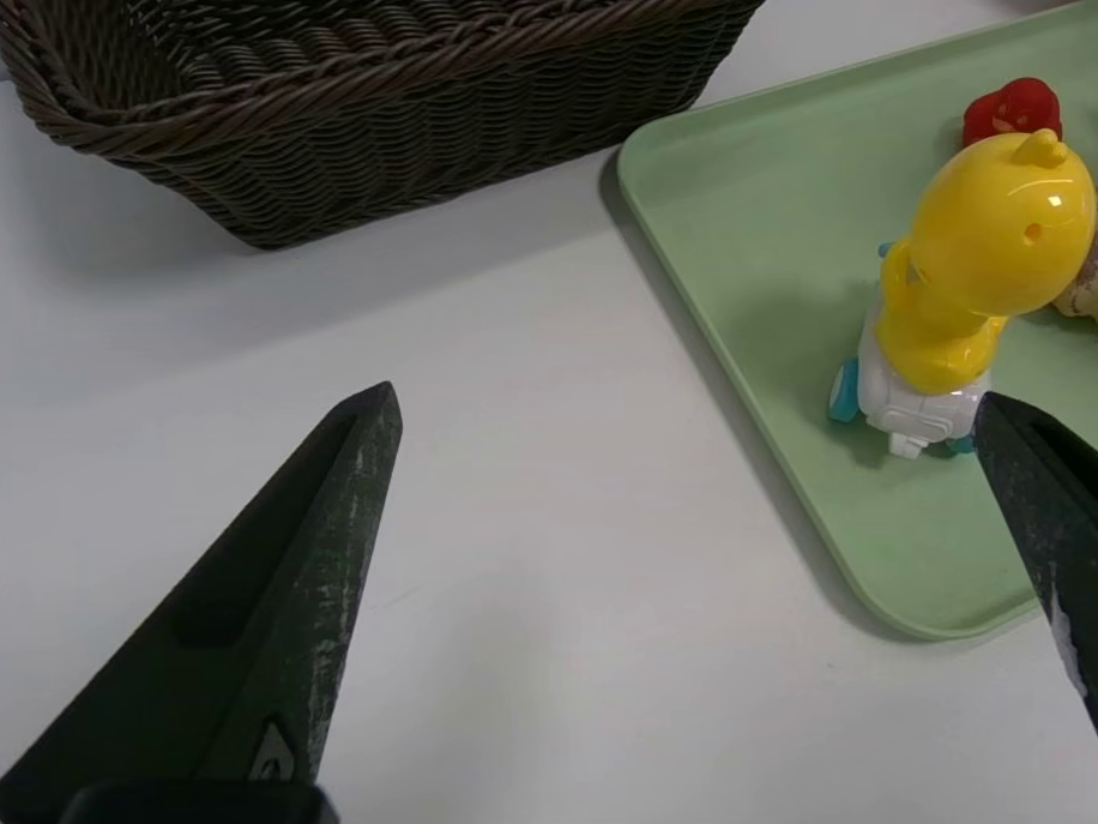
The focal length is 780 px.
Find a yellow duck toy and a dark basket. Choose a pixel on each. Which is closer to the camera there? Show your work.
Yellow duck toy: at (990, 253), depth ~ 21.9 cm
Dark basket: at (319, 112), depth ~ 25.5 cm
Comparison: 21.9 < 25.5
Closer to the camera: yellow duck toy
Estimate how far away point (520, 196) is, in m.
0.362
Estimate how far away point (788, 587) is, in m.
0.277
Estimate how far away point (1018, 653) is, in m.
0.268
